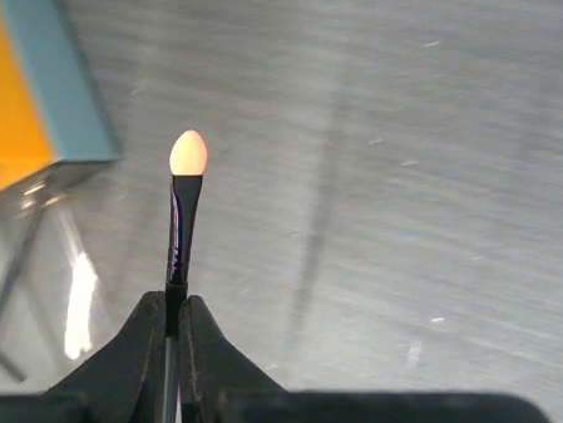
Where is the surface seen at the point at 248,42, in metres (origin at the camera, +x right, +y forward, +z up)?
(-0.021, 0.332, 0.101)

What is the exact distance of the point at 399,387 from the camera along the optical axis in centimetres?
33.5

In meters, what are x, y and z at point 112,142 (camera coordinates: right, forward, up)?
(-0.112, 0.349, 0.046)

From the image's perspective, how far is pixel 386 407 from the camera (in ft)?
0.113

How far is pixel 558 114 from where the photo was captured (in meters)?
0.309

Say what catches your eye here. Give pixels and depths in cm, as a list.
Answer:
- slim dark applicator (181, 232): 13.8 cm

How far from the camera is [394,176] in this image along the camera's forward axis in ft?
1.066

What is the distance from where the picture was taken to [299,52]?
32.8 cm

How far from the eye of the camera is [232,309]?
0.349 meters

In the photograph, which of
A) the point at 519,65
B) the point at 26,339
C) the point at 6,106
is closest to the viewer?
the point at 6,106

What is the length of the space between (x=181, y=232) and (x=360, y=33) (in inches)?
8.72

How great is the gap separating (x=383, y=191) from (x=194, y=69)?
13.6cm

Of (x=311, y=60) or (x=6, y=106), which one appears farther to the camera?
(x=311, y=60)

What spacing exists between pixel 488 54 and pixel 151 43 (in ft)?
0.635

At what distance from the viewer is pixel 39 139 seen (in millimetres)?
269

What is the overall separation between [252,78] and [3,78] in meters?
0.144

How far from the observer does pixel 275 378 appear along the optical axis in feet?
1.142
